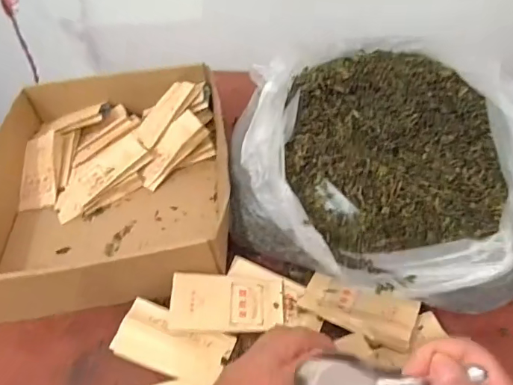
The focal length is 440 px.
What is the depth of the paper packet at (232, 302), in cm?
43.6
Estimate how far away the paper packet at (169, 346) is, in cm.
42.2
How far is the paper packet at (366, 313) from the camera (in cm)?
43.2
